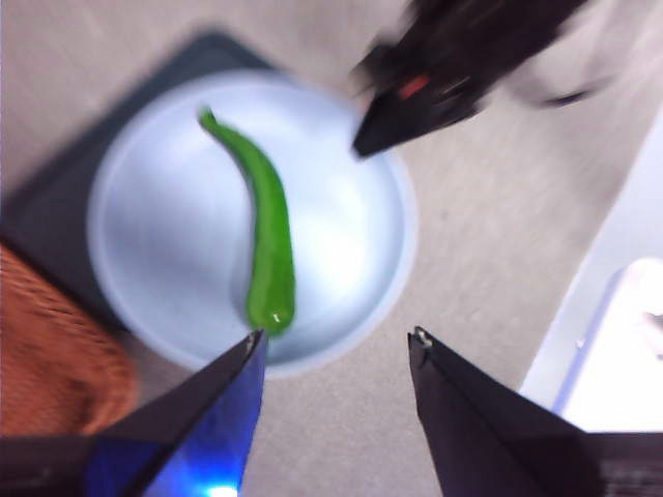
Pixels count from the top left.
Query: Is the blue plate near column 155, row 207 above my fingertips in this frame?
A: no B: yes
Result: B
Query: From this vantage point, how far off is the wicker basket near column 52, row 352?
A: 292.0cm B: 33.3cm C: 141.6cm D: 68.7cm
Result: B
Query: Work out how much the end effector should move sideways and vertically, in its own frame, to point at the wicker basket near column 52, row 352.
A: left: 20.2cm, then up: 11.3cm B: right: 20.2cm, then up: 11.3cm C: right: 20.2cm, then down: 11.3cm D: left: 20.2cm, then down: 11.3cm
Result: D
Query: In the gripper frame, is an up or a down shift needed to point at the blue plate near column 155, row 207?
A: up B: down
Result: B
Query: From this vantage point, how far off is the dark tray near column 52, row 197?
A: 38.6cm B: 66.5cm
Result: A
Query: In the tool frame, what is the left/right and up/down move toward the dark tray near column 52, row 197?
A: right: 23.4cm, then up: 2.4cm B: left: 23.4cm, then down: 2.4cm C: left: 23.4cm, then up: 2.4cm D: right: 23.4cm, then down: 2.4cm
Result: B
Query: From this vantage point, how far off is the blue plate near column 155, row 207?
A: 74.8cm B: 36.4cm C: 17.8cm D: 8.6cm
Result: B
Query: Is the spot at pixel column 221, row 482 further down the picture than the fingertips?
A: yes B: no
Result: A
